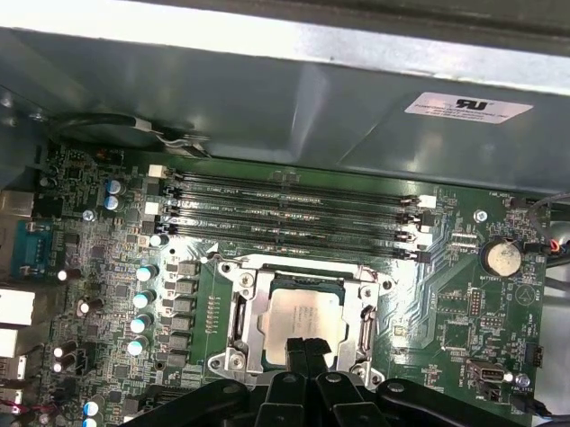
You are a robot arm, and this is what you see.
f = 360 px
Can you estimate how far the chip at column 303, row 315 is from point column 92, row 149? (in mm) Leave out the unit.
155

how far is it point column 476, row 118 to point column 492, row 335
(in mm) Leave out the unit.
159

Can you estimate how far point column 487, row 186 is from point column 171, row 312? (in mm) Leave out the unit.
197

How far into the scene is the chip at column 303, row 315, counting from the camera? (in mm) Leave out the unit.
199

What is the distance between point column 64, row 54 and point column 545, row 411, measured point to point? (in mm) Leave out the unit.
273

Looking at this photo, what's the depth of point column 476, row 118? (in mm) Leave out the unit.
108

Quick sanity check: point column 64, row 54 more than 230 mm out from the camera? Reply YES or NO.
NO.

